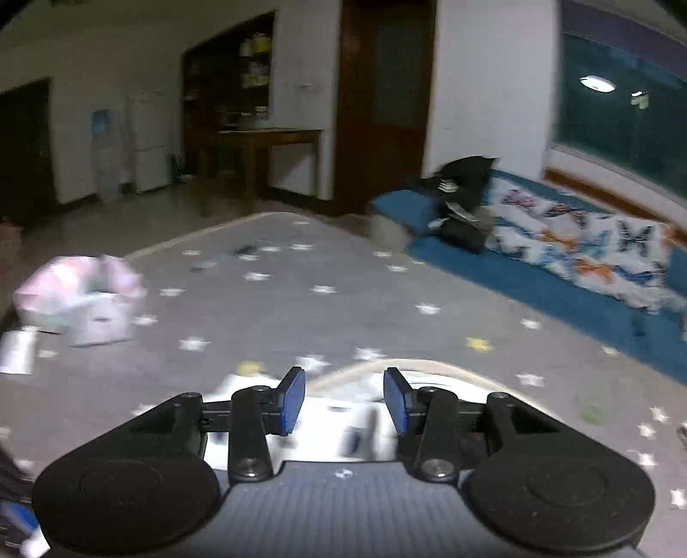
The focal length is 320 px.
> Where in the image can you see a black bag?
(464,198)
> Give the pixel coordinates of the butterfly blanket.
(588,249)
> How far is the surface at (469,218) from where the picture was taken? (in cm) A rough figure will do. Tell me briefly.
Around 133 centimetres.
> please estimate depth for the surface at (547,392)
(in cm) A rough figure will do. Tell me briefly.
Estimated at 26 centimetres.
